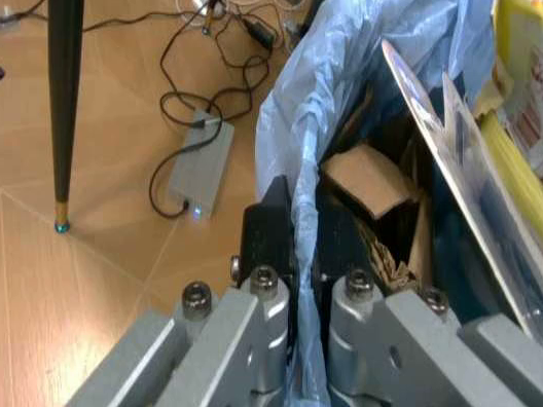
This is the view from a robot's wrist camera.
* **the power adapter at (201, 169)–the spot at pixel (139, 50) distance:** 42 cm
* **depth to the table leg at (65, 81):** 53 cm
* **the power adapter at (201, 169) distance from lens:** 97 cm
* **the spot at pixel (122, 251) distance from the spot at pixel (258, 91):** 65 cm
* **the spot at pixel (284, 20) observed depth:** 145 cm
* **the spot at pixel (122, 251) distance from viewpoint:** 84 cm
